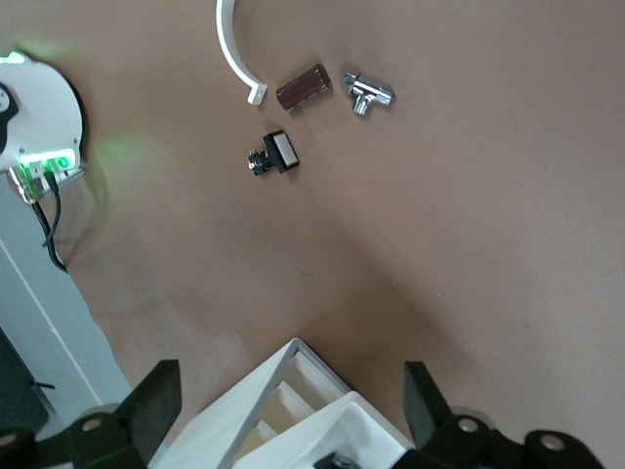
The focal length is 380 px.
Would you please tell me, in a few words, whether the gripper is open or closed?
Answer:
It is open.
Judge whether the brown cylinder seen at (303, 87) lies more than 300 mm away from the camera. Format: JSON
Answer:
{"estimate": true}
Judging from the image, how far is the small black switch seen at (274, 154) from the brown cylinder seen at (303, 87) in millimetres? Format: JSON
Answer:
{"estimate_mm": 86}
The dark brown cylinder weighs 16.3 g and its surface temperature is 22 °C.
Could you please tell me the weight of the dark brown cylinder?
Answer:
The dark brown cylinder weighs 16.3 g.
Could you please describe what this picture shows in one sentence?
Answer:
A black gripper is above a brownish surface with a few small parts on it, including a shiny metal T-shaped fitting and a dark brown cylinder, near a white divided container and a white device with a green light.
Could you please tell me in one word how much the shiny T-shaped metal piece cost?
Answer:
Unknown
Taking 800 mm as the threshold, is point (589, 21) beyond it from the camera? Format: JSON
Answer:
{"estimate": false}
